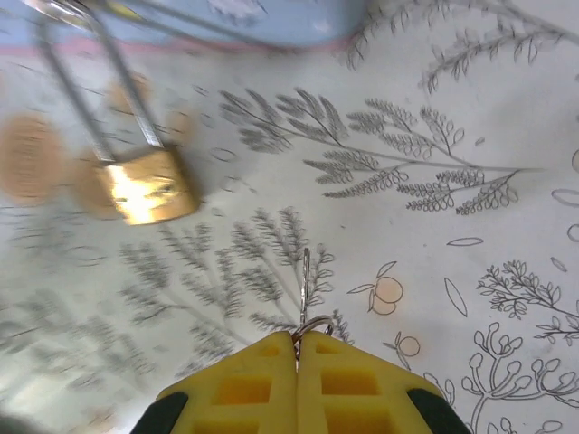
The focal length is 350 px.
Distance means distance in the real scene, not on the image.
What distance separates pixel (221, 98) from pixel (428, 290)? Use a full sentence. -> Between pixel (221, 98) and pixel (428, 290), the distance is 10.2 cm.
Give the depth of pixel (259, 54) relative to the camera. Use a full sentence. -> From the viewpoint of this photo, pixel (259, 54) is 13.0 cm away.
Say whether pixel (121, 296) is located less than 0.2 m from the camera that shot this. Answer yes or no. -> yes
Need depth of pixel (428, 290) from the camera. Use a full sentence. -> In camera coordinates, pixel (428, 290) has a depth of 11.9 cm.
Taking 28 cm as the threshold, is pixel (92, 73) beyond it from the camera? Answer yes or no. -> no
